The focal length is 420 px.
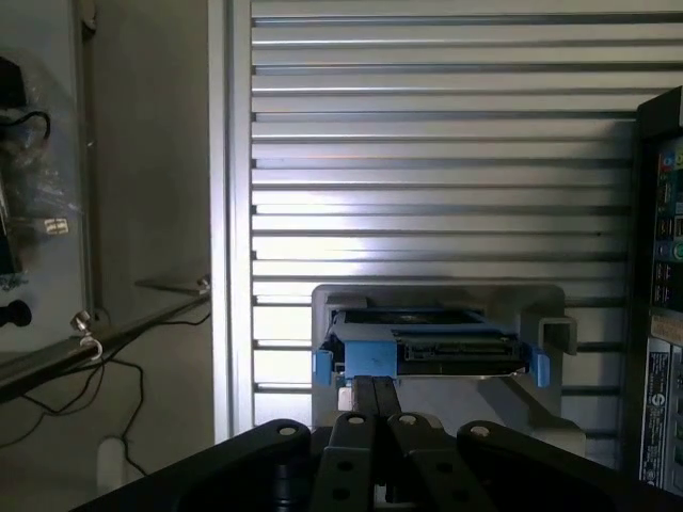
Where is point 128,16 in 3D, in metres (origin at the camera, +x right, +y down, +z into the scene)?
(-0.602, -0.693, 1.177)

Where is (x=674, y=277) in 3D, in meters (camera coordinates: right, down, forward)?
(0.254, 0.013, 0.315)

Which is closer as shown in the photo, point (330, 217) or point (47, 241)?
point (330, 217)

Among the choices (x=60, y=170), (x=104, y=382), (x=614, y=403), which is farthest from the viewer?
(x=104, y=382)

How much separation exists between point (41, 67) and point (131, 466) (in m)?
1.14

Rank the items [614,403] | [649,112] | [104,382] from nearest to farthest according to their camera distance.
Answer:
[649,112] < [614,403] < [104,382]

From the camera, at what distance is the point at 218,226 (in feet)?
1.21

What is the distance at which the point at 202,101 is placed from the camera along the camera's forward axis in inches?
46.22

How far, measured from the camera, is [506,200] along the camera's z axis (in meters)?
0.36

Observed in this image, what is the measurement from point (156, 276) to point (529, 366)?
1.18 m

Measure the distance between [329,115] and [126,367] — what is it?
117.3cm

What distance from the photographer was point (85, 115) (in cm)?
118.7

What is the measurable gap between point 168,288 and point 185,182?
1.007ft

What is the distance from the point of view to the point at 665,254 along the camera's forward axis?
1.066ft

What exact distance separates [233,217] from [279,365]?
5.45 inches

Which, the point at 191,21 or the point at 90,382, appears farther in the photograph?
the point at 90,382

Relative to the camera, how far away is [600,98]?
1.147ft

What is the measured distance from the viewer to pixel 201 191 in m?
1.19

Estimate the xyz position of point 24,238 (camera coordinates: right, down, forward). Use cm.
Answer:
(-80.8, -5.7, 105.9)

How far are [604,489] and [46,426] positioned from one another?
1601 millimetres

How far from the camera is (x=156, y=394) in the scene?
124.4cm

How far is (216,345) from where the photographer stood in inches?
14.77

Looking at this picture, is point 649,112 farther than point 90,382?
No
